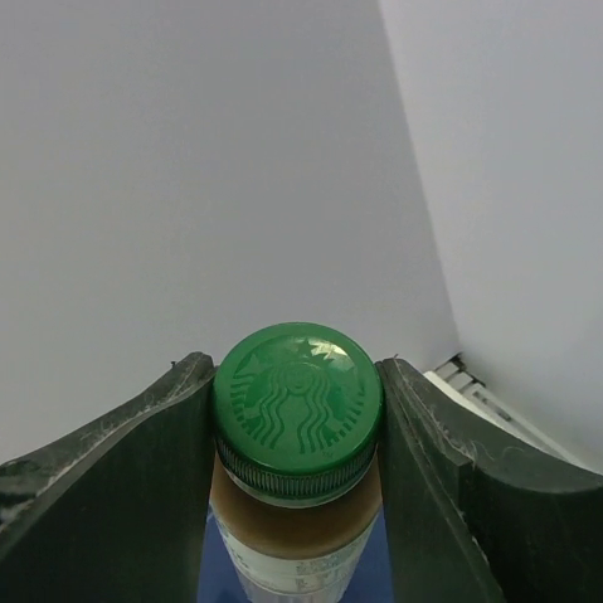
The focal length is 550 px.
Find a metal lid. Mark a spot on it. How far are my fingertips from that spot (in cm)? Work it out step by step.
Where the fingertips would meet: pixel (295, 367), depth ≈ 14.9 cm
Metal lid: pixel (297, 383), depth ≈ 12.0 cm
Forward = object depth - fingertip depth = 12.0 - 14.9 = -2.9 cm
Right of the fingertips ≈ 0.1 cm
Down from the fingertips ≈ 0.0 cm
Total distance = sqrt(forward^2 + right^2 + down^2) = sqrt((-2.9)^2 + 0.1^2 + 0.0^2) = 2.9 cm
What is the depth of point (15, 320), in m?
0.501
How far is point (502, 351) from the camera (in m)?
0.704
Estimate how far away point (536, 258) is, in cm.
54.7
